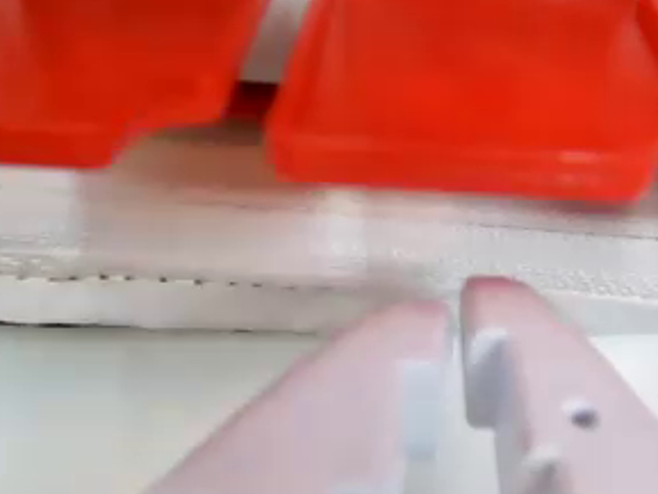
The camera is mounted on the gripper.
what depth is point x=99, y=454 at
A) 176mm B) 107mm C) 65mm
B) 107mm
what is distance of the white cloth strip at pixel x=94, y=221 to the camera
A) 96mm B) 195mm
A) 96mm
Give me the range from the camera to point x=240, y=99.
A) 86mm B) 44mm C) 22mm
A) 86mm
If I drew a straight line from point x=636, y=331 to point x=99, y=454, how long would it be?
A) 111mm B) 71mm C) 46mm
B) 71mm
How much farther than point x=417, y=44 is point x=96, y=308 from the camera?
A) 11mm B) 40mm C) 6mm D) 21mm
B) 40mm
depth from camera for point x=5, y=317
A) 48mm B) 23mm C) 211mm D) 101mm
D) 101mm
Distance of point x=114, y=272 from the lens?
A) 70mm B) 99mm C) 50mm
B) 99mm
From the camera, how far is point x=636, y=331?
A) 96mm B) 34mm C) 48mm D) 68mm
A) 96mm
